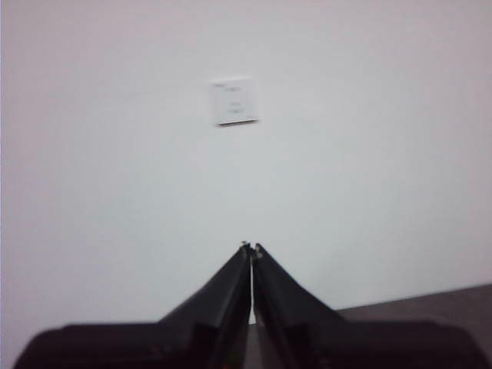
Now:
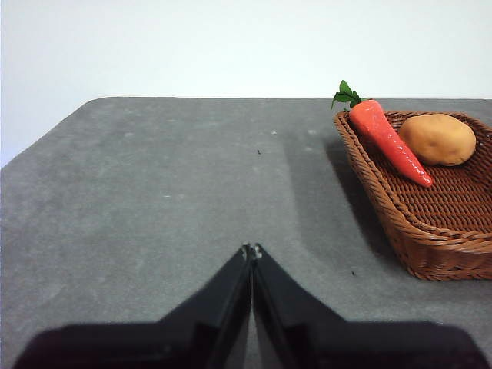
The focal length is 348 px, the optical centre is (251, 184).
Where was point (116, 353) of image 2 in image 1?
on the gripper
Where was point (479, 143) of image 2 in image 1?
out of view
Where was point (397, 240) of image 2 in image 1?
out of view
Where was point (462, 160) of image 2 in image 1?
out of view
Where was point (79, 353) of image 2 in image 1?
on the gripper
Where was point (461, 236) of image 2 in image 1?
out of view
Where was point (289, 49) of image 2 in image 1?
hidden
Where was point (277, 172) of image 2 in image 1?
out of view
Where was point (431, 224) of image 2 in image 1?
out of view
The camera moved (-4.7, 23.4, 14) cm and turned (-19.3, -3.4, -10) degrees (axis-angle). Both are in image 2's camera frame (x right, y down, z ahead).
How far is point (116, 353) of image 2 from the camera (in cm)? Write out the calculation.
In image 1: it moves with the camera, so can't triangulate
Estimated depth: about 5.2 cm
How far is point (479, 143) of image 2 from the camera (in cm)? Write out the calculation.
In image 1: out of view, so can't triangulate
Estimated depth: about 43.2 cm
